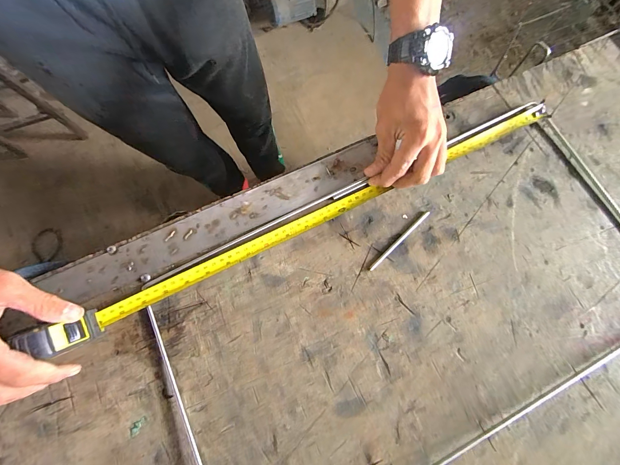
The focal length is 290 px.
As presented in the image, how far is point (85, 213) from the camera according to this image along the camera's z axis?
115.4 centimetres

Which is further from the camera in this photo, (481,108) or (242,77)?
(242,77)

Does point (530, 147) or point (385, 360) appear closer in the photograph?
point (385, 360)

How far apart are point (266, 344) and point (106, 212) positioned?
45.41 inches

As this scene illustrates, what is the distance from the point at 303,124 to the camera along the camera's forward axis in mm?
1265

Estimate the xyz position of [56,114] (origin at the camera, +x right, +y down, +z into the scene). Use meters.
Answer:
(-0.924, -0.432, 1.056)

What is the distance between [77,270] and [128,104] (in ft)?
1.066

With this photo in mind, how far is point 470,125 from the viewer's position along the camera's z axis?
0.400m

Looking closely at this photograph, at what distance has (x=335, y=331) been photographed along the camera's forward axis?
0.331 meters

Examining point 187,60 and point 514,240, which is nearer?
point 514,240

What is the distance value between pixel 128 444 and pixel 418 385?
0.306 metres

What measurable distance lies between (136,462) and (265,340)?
0.171 m

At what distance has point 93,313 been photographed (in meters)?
0.317

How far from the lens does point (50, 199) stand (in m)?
1.128

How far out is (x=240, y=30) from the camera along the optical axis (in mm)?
514

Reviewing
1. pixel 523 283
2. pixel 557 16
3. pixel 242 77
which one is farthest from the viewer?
pixel 557 16

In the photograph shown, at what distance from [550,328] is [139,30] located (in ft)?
2.197

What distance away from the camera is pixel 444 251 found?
35.6 centimetres

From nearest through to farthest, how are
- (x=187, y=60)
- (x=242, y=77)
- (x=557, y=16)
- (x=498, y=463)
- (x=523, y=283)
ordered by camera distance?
(x=498, y=463)
(x=523, y=283)
(x=187, y=60)
(x=242, y=77)
(x=557, y=16)

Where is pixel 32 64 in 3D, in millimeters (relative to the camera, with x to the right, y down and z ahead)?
(-374, -227, 389)

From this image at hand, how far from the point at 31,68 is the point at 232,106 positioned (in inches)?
12.67

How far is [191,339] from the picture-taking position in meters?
0.326

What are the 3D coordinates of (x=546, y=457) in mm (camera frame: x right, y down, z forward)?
(242, 231, 308)
